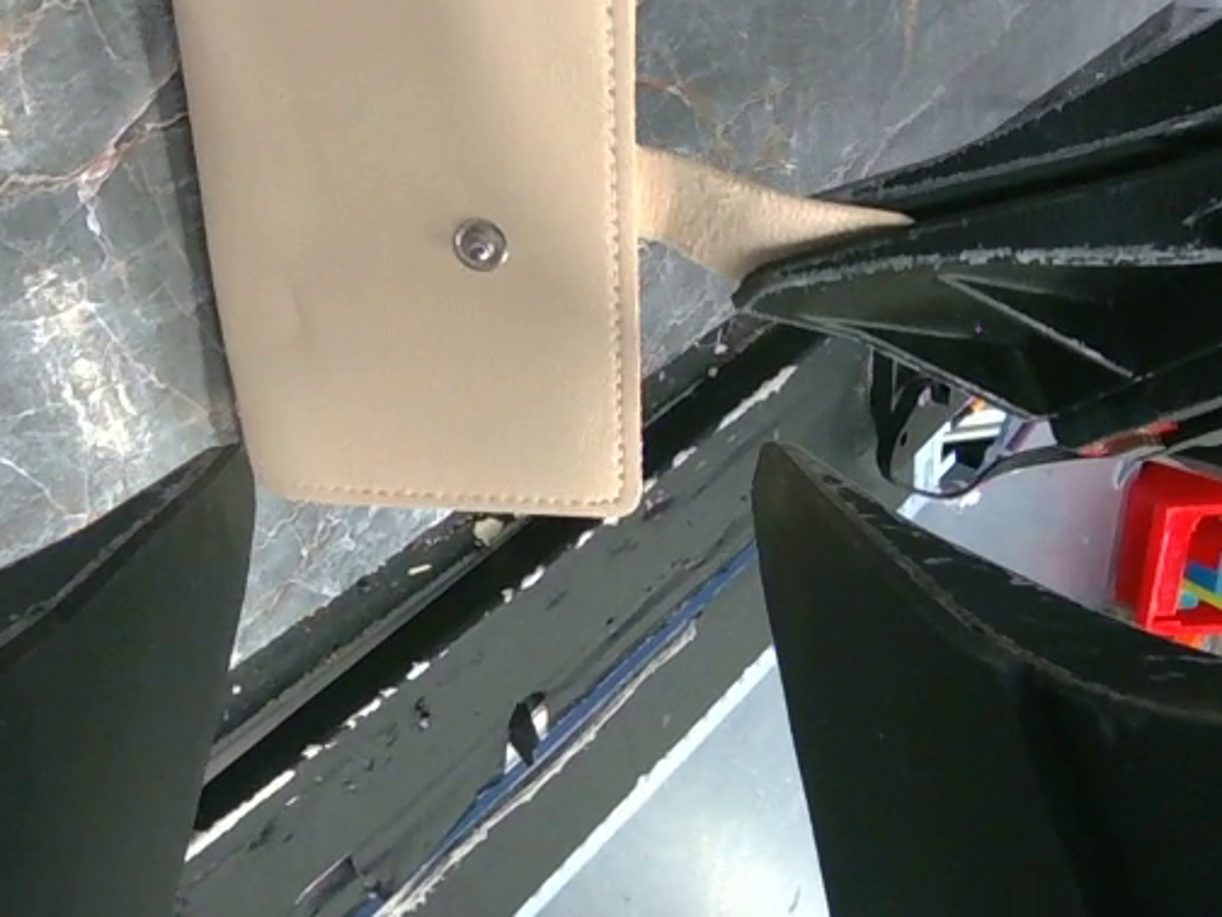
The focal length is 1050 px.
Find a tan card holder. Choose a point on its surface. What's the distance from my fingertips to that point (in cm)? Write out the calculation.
Where the fingertips would meet: at (502, 469), depth ≈ 14.9 cm
Tan card holder: at (437, 195), depth ≈ 17.5 cm
Ahead = object depth − fingertip depth = 17.5 − 14.9 = 2.6 cm
Right of the fingertips ≈ -1.1 cm
Down from the fingertips ≈ -4.2 cm
Distance = √(ahead² + right² + down²) = √(2.6² + (-1.1)² + (-4.2)²) = 5.1 cm
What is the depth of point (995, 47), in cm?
40.1
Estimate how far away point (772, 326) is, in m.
0.356
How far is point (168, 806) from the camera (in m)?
0.109
